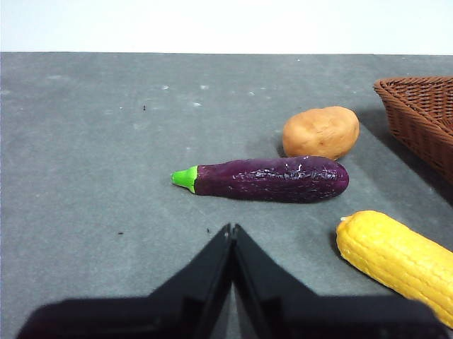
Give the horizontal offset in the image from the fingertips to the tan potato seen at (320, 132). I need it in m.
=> right by 0.093m
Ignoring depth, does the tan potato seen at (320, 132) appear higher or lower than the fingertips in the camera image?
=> higher
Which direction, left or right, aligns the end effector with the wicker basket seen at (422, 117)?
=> right
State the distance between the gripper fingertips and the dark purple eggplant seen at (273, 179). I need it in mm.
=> about 168mm
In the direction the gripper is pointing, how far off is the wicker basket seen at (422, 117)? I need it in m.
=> about 0.228m
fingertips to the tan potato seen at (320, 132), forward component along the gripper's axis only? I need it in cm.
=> about 21.5cm
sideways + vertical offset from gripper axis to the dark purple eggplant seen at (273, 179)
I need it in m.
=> right by 0.038m / down by 0.039m
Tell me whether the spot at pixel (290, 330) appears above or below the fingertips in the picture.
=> below
